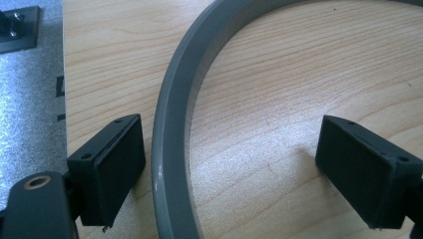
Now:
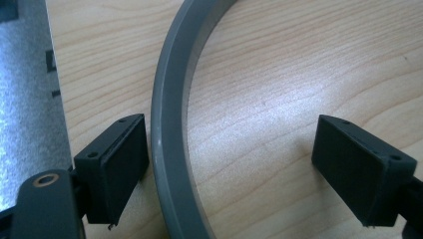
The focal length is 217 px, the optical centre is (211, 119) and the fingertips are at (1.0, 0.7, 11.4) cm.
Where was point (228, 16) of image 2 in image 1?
[234, 41]
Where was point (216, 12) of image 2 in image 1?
[222, 37]
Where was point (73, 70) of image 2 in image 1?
[80, 85]
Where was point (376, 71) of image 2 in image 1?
[381, 96]
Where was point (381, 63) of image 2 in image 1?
[385, 88]
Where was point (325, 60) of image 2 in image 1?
[329, 84]
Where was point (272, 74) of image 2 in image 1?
[277, 95]
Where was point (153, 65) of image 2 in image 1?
[158, 83]
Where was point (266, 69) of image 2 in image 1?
[271, 90]
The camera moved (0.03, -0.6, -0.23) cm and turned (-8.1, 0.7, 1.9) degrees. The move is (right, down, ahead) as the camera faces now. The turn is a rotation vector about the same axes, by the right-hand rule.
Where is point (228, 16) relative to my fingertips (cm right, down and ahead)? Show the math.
Match in image 1: (234, 41)
Lens distortion: small
With the camera's turn undone = (234, 41) rotated by (8.1, -0.7, -1.9) degrees = (229, 4)
Shift in y = 4 - 16 = -12 px
Pixels from centre = 4 - 119 = -115 px
Depth = (focal length * move down - pixels from centre * move ahead) / shift = (217 * (-0.6) - (-115) * (-0.23)) / (-12) = (-130.2 - 26.45) / (-12) = -156.65 / (-12) = 13.1 cm
Right of the camera = (x - centre x) * depth / focal length = (228 - 211) * 13.1 / 217 = 1.0 cm
Down from the camera = (y - centre y) * depth / focal length = (16 - 119) * 13.1 / 217 = -6.2 cm
Offset = (right, down, depth) - fingertips = (1.0, -6.2, 13.1) - (1.0, 0.7, 11.4) = (0.0, -6.9, 1.7) cm
If I closed now, would that point be between the fingertips? no
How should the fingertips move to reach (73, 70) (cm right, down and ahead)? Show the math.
Match in image 1: (80, 85)
Lens distortion: small
With the camera's turn undone = (80, 85) rotated by (8.1, -0.7, -1.9) degrees = (70, 57)
Shift in y = 57 - 70 = -13 px
Pixels from centre = 57 - 119 = -62 px
Depth = (focal length * move down - pixels from centre * move ahead) / shift = (217 * (-0.6) - (-62) * (-0.23)) / (-13) = (-130.2 - 14.26) / (-13) = -144.46 / (-13) = 11.1 cm
Right of the camera = (x - centre x) * depth / focal length = (73 - 211) * 11.1 / 217 = -7.1 cm
Down from the camera = (y - centre y) * depth / focal length = (70 - 119) * 11.1 / 217 = -2.5 cm
Offset = (right, down, depth) - fingertips = (-7.1, -2.5, 11.1) - (1.0, 0.7, 11.4) = (-8.1, -3.2, -0.3) cm
If I closed now, would that point be between the fingertips? no
